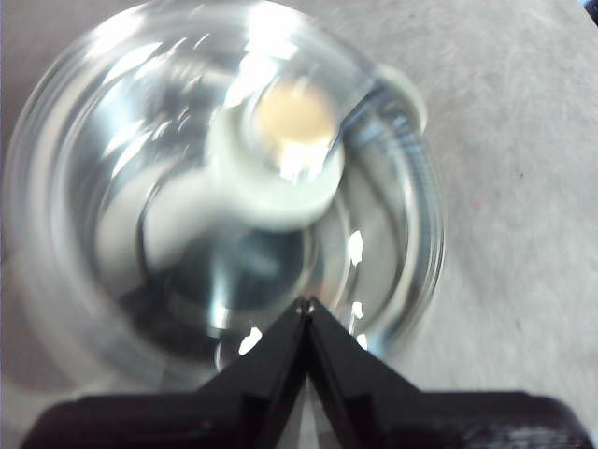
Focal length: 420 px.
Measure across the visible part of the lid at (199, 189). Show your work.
True size ≈ 24.3 cm
Opposite edges: (8, 222), (423, 152)
Size in the image = √((423 − 8)² + (222 − 152)²) = 421 px
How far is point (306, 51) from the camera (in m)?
0.284
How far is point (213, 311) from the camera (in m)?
0.299
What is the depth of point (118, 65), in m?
0.237
